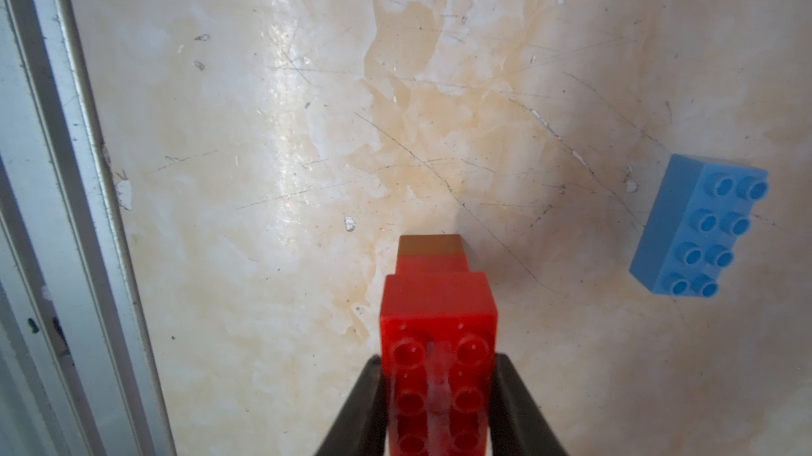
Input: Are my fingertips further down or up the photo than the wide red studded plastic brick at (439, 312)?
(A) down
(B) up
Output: A
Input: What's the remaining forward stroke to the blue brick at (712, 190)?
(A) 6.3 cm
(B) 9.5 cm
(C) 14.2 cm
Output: A
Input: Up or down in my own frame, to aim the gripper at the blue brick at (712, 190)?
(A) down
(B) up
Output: B
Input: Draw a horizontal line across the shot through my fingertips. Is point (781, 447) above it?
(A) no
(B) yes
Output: A
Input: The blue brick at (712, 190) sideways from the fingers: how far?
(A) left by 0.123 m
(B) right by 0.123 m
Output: B
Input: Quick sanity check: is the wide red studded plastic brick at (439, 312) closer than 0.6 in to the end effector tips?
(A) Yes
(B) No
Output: B
